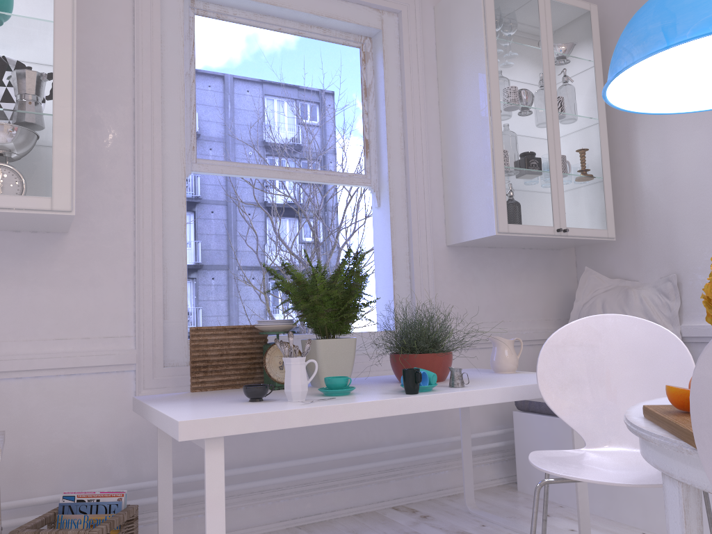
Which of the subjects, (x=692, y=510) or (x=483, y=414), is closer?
(x=692, y=510)

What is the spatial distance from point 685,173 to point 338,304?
1.98 m

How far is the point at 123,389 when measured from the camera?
7.92 ft

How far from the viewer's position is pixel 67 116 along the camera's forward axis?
2.05 metres

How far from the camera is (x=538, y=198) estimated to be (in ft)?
9.94

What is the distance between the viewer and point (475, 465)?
10.3 feet

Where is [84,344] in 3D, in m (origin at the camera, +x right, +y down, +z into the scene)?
(-1.04, 0.30, 2.36)

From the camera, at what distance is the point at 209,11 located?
289 cm

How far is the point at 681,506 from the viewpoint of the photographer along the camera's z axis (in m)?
1.06

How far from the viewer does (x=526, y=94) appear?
3063mm

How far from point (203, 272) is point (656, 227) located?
4.12 metres

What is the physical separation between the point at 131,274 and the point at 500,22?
2103 millimetres

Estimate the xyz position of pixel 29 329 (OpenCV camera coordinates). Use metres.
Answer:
(-1.21, 0.23, 2.28)

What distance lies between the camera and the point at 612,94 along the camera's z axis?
1674 mm

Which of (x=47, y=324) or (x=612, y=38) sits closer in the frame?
(x=47, y=324)

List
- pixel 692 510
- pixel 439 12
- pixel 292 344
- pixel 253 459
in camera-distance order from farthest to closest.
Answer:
pixel 439 12 > pixel 253 459 > pixel 292 344 > pixel 692 510

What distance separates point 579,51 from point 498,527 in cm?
242

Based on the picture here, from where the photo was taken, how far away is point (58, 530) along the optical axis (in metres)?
1.82

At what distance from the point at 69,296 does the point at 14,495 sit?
731 mm

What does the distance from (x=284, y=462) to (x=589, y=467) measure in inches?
54.3

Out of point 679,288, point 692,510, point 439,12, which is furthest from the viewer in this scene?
point 439,12

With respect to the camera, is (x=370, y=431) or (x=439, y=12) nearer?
(x=370, y=431)

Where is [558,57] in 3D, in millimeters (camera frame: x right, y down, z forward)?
(1052, -1088, 3199)
